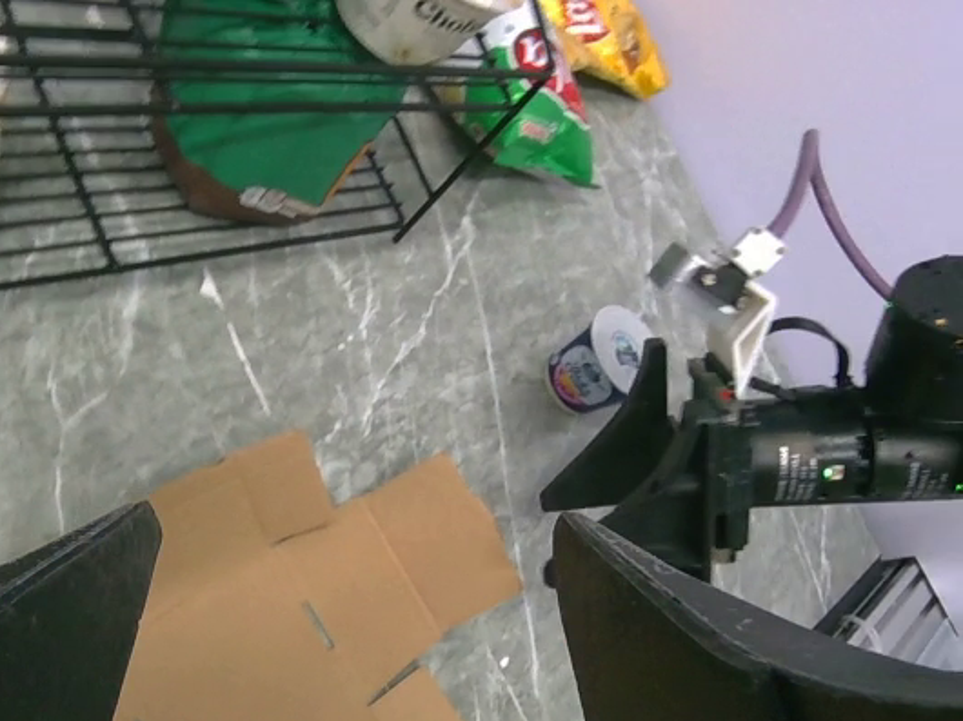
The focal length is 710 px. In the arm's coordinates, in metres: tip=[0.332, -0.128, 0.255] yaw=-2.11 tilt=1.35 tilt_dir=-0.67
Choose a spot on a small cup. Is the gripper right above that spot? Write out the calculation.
Small cup: pixel (595, 360)
Spot straight below the gripper: (122, 656)
Gap right in the image: about 0.273 m
Gap up in the image: about 0.214 m
Image right, in the arm's axes = (cos(yaw), sin(yaw)) = (cos(-2.11), sin(-2.11)) = (-0.513, -0.858)
Image up, in the arm's axes = (-sin(yaw), cos(yaw)) = (0.858, -0.513)
Move = gap right * image right + gap up * image up = 0.273 * (-0.513, -0.858) + 0.214 * (0.858, -0.513) = (0.044, -0.344) m
New position = tip + move = (0.332, -0.128) + (0.044, -0.344) = (0.376, -0.472) m
Distance to move = sqrt(0.044^2 + (-0.344)^2) = 0.347 m
Lined up (within 0.02 m)? 0.347 >= 0.02, so no
